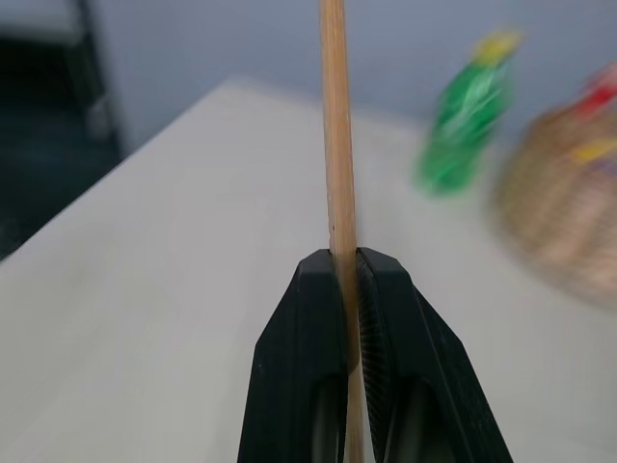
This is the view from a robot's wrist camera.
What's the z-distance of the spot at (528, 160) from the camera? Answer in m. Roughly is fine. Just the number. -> 0.35
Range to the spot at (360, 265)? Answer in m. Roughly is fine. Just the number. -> 0.09
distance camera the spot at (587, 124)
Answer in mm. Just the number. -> 309
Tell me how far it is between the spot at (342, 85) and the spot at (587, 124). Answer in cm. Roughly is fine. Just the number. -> 31
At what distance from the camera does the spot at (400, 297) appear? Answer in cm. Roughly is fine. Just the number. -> 7
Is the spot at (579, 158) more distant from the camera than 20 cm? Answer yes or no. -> yes
